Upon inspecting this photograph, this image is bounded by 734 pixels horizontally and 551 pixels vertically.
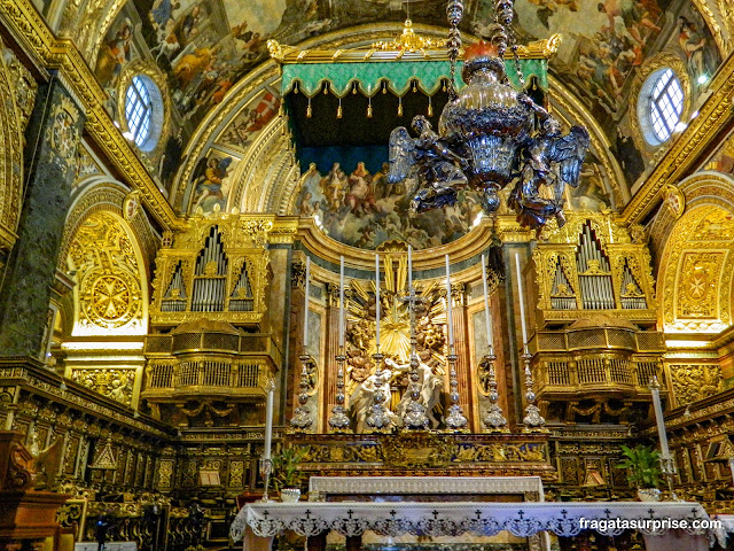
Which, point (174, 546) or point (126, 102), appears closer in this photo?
point (174, 546)

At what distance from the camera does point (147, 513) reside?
8.65 m

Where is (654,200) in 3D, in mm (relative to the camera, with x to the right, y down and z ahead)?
(5610, -1467, 12258)

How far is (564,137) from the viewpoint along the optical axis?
644 centimetres

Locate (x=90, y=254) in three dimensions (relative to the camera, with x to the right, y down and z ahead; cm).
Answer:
(-543, -42, 1231)

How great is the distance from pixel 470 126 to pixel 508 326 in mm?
7749

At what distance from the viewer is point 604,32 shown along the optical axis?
12570mm

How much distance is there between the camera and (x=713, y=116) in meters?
9.95

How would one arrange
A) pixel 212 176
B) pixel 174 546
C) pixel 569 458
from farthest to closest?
pixel 212 176, pixel 569 458, pixel 174 546

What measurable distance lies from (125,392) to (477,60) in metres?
9.17

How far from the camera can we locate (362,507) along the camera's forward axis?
4473mm

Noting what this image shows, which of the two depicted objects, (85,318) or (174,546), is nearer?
(174,546)

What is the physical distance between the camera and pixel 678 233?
38.5ft

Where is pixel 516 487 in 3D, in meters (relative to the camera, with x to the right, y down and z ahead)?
(1.62, 2.29, 6.79)

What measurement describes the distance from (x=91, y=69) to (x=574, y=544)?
30.7 feet

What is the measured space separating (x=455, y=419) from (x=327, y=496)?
169cm

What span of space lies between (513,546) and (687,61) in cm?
876

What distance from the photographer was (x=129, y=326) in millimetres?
12414

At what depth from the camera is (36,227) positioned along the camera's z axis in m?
8.38

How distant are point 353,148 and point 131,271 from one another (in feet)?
17.6

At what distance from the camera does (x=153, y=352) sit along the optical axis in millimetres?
11859

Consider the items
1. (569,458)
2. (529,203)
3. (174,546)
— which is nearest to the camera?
(529,203)

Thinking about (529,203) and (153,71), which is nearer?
(529,203)
